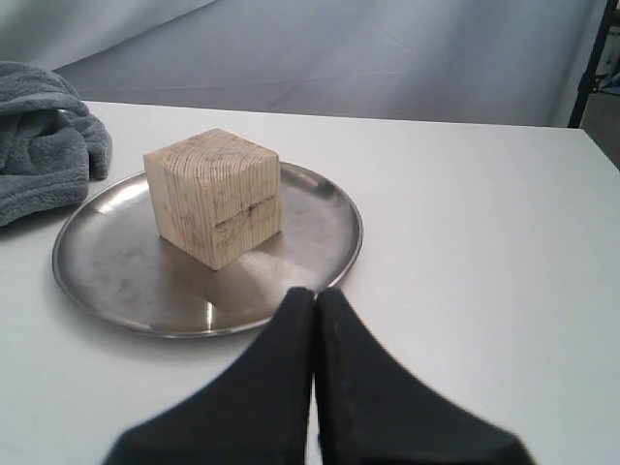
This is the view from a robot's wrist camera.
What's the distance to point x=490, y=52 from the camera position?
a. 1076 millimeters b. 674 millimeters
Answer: a. 1076 millimeters
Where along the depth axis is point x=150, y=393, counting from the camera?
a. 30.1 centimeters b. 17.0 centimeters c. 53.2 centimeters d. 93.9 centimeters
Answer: a. 30.1 centimeters
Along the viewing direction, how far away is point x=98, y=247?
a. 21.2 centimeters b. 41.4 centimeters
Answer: b. 41.4 centimeters
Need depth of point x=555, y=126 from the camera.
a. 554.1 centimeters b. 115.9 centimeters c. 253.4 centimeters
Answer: b. 115.9 centimeters
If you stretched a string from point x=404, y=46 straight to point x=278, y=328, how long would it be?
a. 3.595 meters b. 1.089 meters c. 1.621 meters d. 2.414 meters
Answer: b. 1.089 meters
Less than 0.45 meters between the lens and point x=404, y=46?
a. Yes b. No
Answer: b. No
